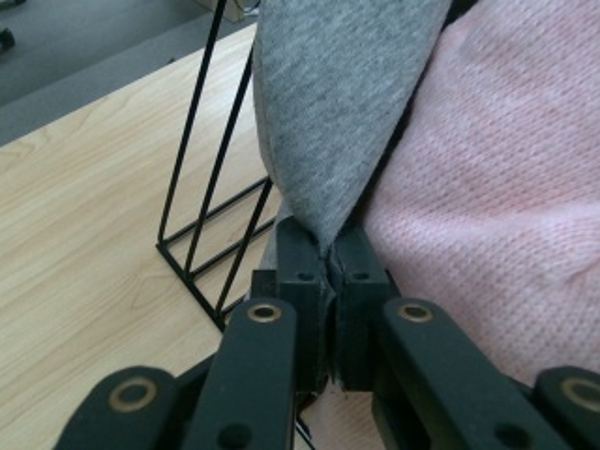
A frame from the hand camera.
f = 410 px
Looking at this photo, is point (537, 162) or point (128, 291) farther from where the picture was taken? Answer in JSON.
=> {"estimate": "point (128, 291)"}
Who's closer to the camera, point (113, 132) or point (497, 98)? Answer in JSON.
=> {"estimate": "point (497, 98)"}
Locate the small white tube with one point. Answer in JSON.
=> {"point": null}
Give a pixel on a pink knit, and its distance along the optical axis in millimeters. Answer in JSON.
=> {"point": [533, 205], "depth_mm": 76}
